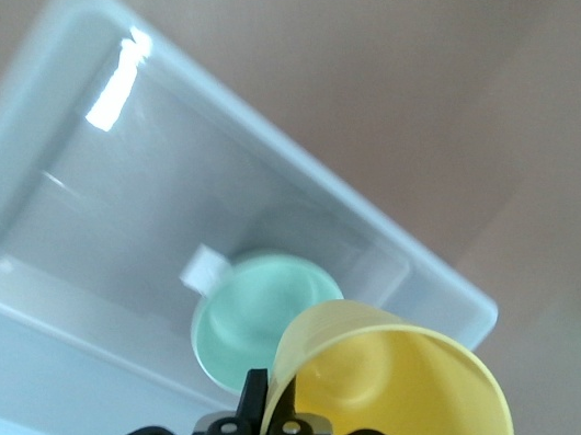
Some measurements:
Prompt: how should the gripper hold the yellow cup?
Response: Pinch the wall near the rim with one jaw inside and one outside, using light force.

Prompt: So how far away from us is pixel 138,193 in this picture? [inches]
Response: 12.5 inches

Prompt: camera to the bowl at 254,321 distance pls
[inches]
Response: 14.6 inches

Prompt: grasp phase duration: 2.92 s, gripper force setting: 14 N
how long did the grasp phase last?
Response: 2.92 s

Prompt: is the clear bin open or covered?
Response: It's open, with no lid on it.

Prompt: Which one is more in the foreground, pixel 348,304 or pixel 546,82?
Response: pixel 348,304

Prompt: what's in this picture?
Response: A black gripper at the bottom edge with a yellow cup at its jaws, above a clear plastic bin and a mint green cup, on a brownish surface.

